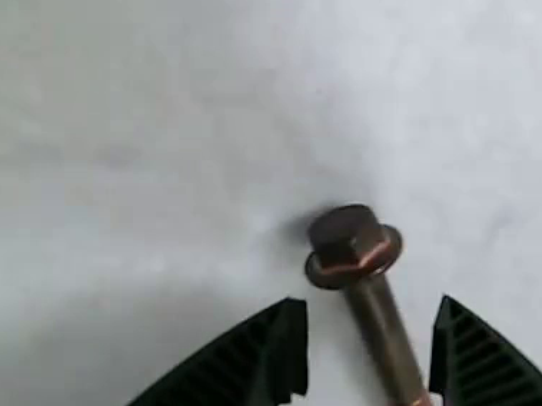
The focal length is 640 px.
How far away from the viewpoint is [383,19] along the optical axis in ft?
0.431

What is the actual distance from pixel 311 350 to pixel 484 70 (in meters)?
0.074

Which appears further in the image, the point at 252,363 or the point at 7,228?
the point at 7,228

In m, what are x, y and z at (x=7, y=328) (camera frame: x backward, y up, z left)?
(-0.145, -0.027, 0.056)

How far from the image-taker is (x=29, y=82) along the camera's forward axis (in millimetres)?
132

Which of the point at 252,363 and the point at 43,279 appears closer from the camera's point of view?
the point at 252,363

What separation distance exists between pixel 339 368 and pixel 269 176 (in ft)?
0.164

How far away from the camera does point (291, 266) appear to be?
0.476 ft

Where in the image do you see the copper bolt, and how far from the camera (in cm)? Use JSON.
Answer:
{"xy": [352, 242], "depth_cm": 12.8}

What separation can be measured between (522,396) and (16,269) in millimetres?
104

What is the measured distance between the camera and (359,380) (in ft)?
0.505

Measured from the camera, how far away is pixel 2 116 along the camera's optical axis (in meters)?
0.134

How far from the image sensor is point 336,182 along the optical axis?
140 millimetres

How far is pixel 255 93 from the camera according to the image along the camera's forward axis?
0.134 metres

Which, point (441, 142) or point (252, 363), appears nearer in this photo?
point (252, 363)

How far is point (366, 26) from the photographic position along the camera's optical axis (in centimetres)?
13.2

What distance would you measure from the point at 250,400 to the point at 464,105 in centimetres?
7.7

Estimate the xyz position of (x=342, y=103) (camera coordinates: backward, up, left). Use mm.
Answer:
(-136, 21, -15)
